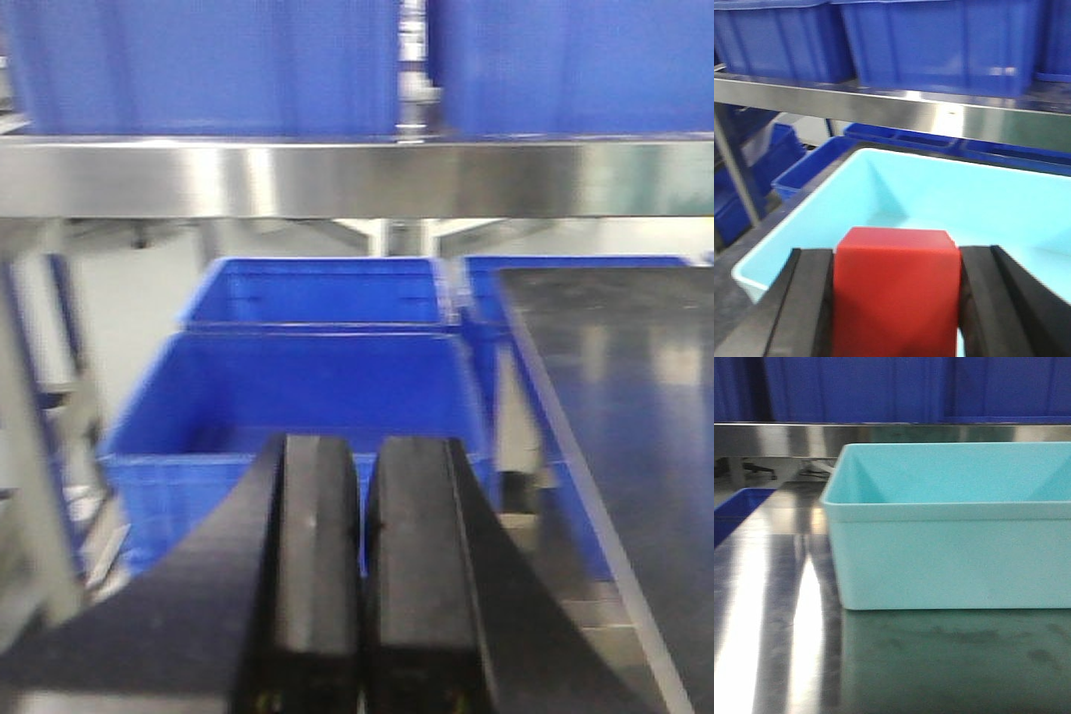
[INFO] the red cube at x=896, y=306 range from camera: 10.2 cm
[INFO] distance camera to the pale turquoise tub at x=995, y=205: 46.0 cm
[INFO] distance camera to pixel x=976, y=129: 59.9 cm
